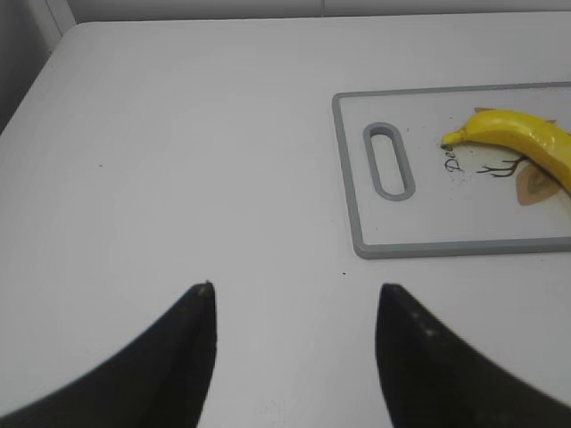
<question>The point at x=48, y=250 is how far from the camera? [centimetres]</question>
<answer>Looks like 40.2 cm.</answer>
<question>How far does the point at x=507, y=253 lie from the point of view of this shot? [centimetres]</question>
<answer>I'd say 38.6 cm.</answer>
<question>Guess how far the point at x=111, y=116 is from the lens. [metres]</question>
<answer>It's 0.520 m away.</answer>
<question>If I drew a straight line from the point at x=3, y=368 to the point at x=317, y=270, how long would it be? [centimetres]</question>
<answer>~25.5 cm</answer>
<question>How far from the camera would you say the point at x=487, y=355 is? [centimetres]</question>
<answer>The camera is 33.1 cm from the point at x=487, y=355.</answer>
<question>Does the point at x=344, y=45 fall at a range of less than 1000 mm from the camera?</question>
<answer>yep</answer>
